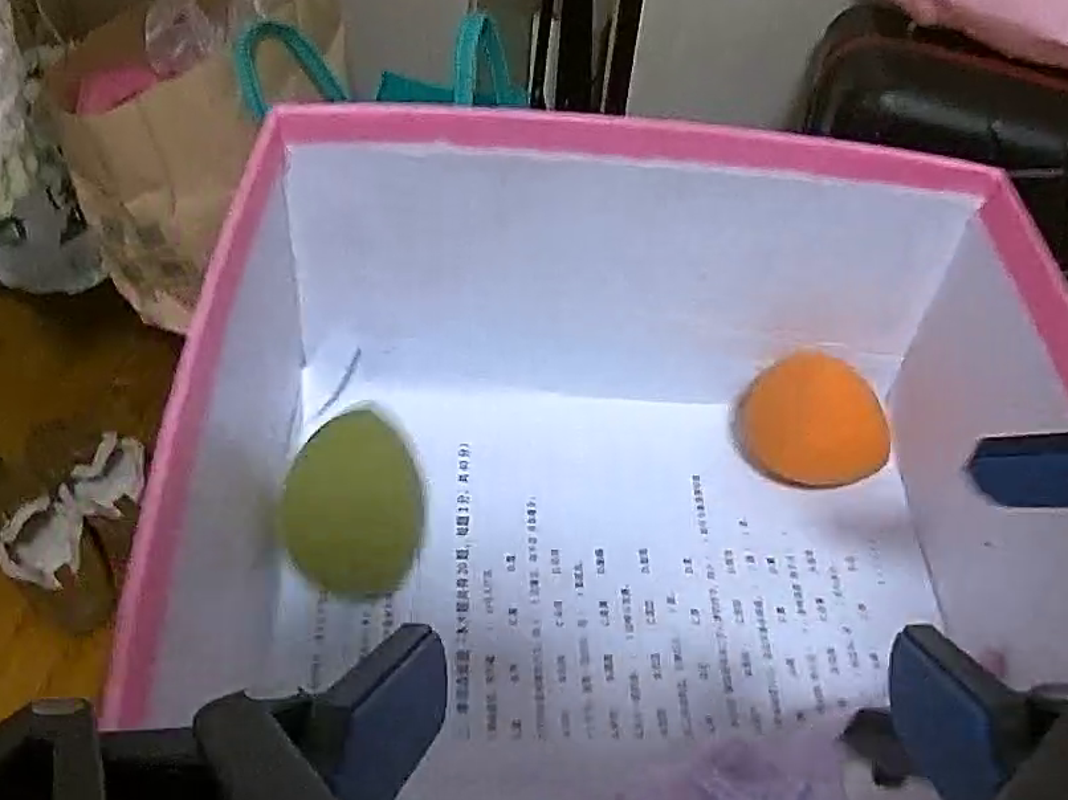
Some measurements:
What's the minimum gripper opening that fits around the orange sponge? Tell me briefly.
Answer: The physical width of the orange sponge comes out to 45 mm.
Where along the depth axis is the orange sponge, counting from the camera? Tell me briefly.
Answer: Along the camera's viewing axis, the orange sponge is 296 mm out.
